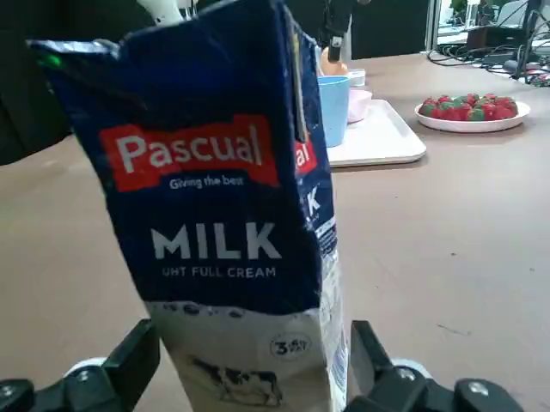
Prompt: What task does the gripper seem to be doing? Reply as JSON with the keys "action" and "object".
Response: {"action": "grasping or handling", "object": "carton"}

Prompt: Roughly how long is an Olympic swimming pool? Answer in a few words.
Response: 50 metres long

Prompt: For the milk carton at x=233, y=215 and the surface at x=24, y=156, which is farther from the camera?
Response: surface at x=24, y=156

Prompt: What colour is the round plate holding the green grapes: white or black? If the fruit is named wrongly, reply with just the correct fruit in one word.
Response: Strawberries

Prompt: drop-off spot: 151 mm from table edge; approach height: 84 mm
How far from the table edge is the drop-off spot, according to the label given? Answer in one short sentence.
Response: The drop-off spot is 151 mm from the table edge.

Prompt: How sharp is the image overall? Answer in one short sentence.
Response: The image is a little soft and grainy, but the large print is still readable.

